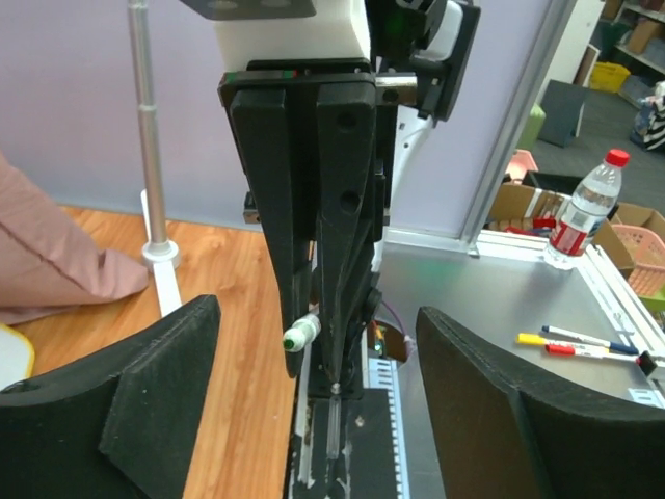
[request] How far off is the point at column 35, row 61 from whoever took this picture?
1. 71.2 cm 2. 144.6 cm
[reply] 1. 71.2 cm
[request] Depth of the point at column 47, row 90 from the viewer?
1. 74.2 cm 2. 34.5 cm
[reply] 1. 74.2 cm
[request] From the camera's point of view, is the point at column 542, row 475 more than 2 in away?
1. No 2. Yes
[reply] 2. Yes
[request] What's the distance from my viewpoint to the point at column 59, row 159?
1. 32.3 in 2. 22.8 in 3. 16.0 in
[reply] 1. 32.3 in
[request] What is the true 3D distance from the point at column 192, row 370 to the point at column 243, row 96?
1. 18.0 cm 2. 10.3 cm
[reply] 2. 10.3 cm
